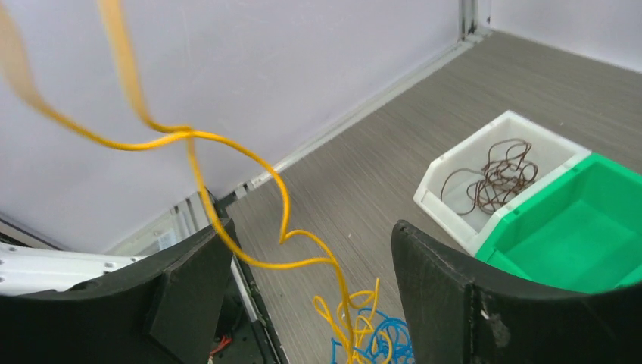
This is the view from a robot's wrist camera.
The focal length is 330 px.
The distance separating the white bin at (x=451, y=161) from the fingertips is 37.1 centimeters.
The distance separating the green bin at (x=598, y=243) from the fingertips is 42.6 centimeters.
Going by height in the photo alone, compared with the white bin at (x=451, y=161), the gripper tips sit lower.
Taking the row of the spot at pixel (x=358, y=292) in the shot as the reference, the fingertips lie above it.
